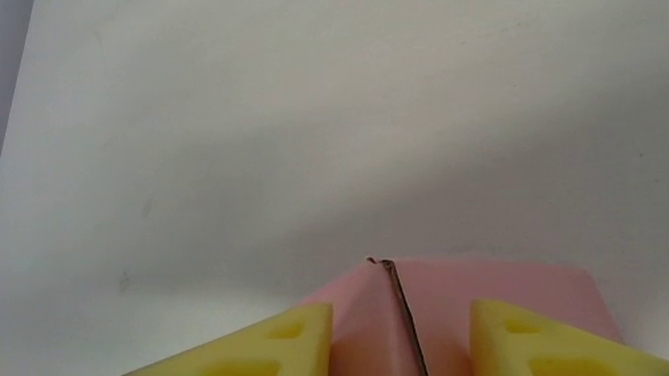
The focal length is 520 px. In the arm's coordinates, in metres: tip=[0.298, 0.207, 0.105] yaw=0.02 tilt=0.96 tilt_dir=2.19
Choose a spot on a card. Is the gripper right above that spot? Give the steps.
Card: at (392, 339)
Spot straight below the gripper: (399, 323)
Error right in the image ≈ 0.002 m
Error up in the image ≈ -0.003 m
Image right, in the arm's axes = (cos(yaw), sin(yaw)) = (cos(0.02), sin(0.02)) = (1.000, 0.020)
Image up, in the arm's axes = (-sin(yaw), cos(yaw)) = (-0.020, 1.000)
Move = error right × image right + error up × image up = 0.002 × (1.000, 0.020) + (-0.003) × (-0.020, 1.000) = (0.002, -0.003) m
New position = tip + move = (0.298, 0.207) + (0.002, -0.003) = (0.300, 0.204) m
Length of the move = √(0.002² + (-0.003)²) = 0.004 m
Lined up (within 0.02 m)? 0.004 < 0.02, so yes
